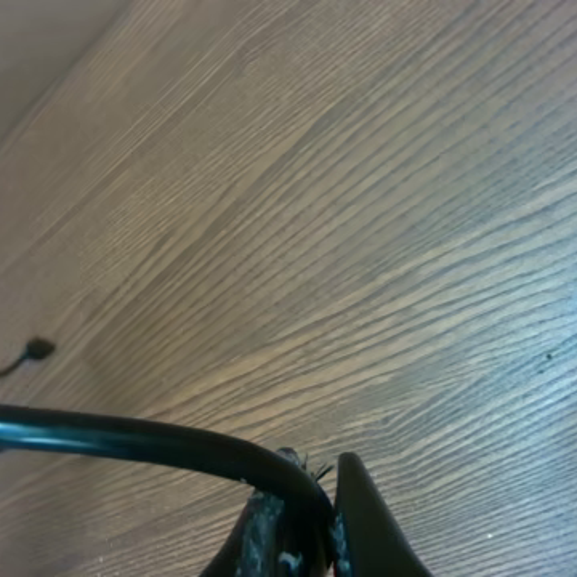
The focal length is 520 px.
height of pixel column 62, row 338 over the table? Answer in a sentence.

It's 0.0 centimeters up.

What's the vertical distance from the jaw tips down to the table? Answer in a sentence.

The tips are 17.6 centimeters up.

